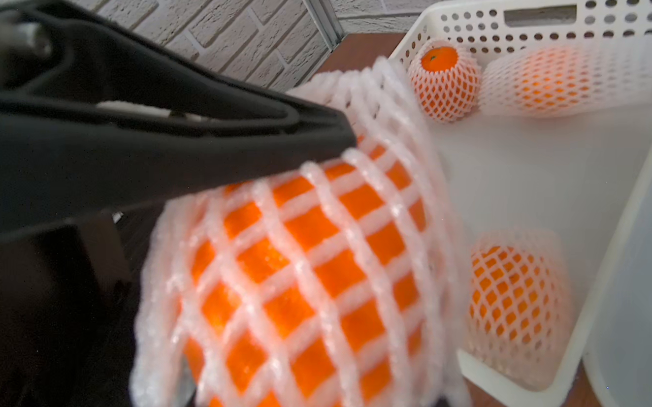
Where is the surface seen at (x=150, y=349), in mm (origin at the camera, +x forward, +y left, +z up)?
(68, 35, -27)

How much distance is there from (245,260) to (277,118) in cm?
2.8

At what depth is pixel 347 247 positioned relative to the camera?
0.064 meters

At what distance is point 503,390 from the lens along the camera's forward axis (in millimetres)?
178

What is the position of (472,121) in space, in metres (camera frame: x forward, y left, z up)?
(0.377, -0.168, 0.089)

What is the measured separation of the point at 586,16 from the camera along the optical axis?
313mm

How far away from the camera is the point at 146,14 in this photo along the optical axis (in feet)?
1.582

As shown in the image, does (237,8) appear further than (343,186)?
Yes

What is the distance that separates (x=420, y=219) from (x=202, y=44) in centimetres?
59.3

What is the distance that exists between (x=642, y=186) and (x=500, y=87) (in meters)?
0.173

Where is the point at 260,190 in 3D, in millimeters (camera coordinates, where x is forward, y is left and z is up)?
(66, 13, 3)

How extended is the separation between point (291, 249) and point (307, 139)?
0.069 feet

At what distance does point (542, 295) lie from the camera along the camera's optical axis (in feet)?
0.741

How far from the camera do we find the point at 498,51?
0.397m

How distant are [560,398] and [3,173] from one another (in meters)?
0.216

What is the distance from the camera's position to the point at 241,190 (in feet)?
0.220

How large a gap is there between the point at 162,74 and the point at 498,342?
0.794ft

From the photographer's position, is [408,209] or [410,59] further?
[410,59]

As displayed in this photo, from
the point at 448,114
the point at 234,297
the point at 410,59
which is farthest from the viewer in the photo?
the point at 410,59

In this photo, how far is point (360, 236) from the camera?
0.209ft

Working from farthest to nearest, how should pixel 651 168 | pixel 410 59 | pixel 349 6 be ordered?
1. pixel 349 6
2. pixel 410 59
3. pixel 651 168

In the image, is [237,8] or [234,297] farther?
[237,8]

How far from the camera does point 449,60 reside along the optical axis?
1.153 ft
